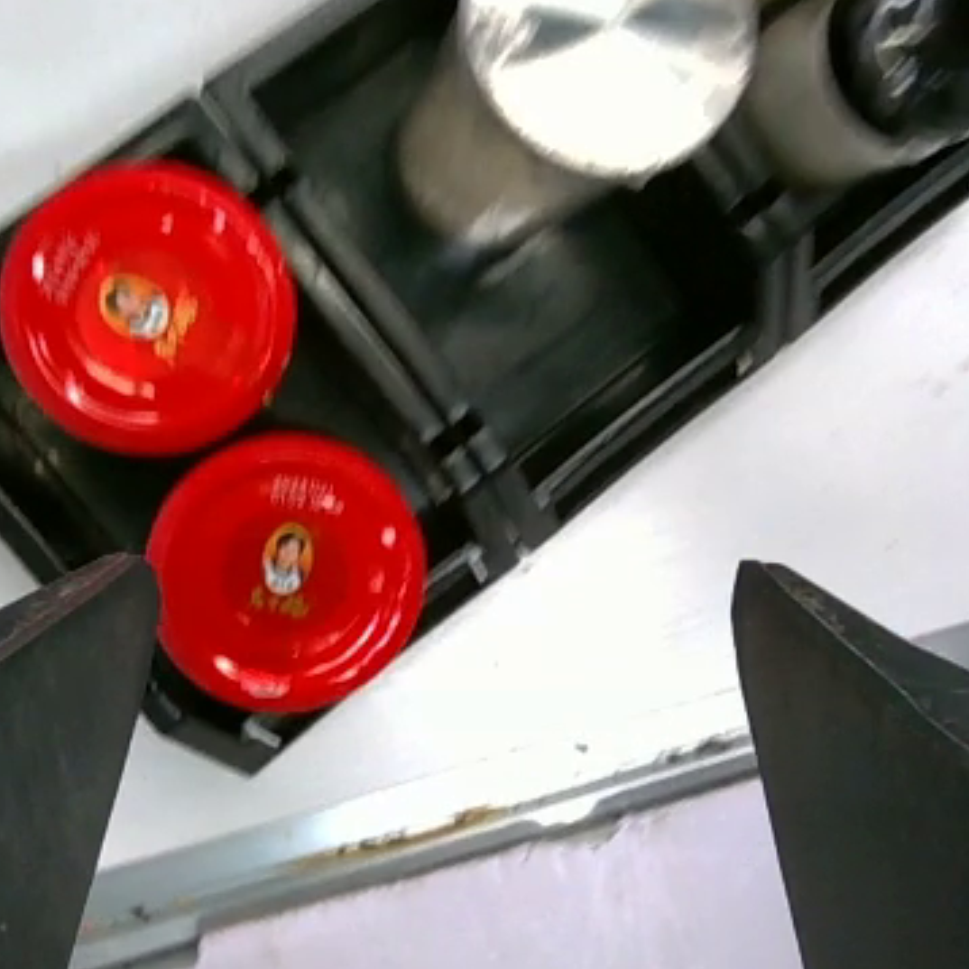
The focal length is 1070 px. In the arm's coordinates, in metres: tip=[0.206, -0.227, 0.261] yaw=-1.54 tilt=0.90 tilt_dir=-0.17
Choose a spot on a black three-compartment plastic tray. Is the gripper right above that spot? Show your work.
Black three-compartment plastic tray: at (512, 382)
Spot straight below the gripper: (349, 529)
Error right in the image ≈ 0.077 m
Error up in the image ≈ 0.045 m
Image right, in the arm's axes = (cos(yaw), sin(yaw)) = (cos(-1.54), sin(-1.54)) = (0.031, -1.000)
Image up, in the arm's axes = (-sin(yaw), cos(yaw)) = (1.000, 0.031)
Move = error right × image right + error up × image up = 0.077 × (0.031, -1.000) + 0.045 × (1.000, 0.031) = (0.047, -0.076) m
Goal = tip + move = (0.206, -0.227) + (0.047, -0.076) = (0.253, -0.303) m
Length of the move = √(0.047² + (-0.076)²) = 0.089 m
Lined up (within 0.02 m)? 0.089 ≥ 0.02, so no
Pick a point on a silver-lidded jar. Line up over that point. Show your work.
Silver-lidded jar: at (596, 58)
Spot straight below the gripper: (349, 529)
Error right in the image ≈ 0.053 m
Error up in the image ≈ 0.108 m
Image right, in the arm's axes = (cos(yaw), sin(yaw)) = (cos(-1.54), sin(-1.54)) = (0.031, -1.000)
Image up, in the arm's axes = (-sin(yaw), cos(yaw)) = (1.000, 0.031)
Move = error right × image right + error up × image up = 0.053 × (0.031, -1.000) + 0.108 × (1.000, 0.031) = (0.110, -0.050) m
Goal = tip + move = (0.206, -0.227) + (0.110, -0.050) = (0.316, -0.277) m
Length of the move = √(0.110² + (-0.050)²) = 0.121 m
Already lined up (within 0.02 m)? 0.121 ≥ 0.02, so no
